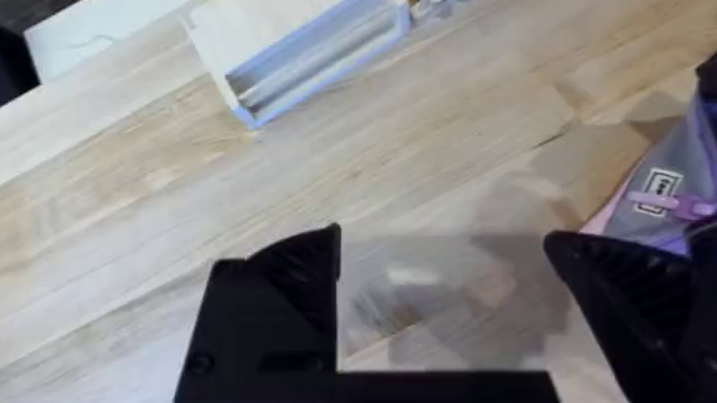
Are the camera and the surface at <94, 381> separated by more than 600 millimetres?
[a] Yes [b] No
b
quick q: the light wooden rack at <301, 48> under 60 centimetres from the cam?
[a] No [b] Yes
b
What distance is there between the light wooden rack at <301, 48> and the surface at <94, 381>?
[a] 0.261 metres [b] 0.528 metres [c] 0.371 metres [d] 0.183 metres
c
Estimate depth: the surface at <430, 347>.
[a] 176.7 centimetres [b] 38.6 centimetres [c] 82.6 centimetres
b
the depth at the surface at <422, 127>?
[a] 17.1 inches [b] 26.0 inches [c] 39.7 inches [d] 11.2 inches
a
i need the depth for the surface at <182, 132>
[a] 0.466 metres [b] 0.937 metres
a
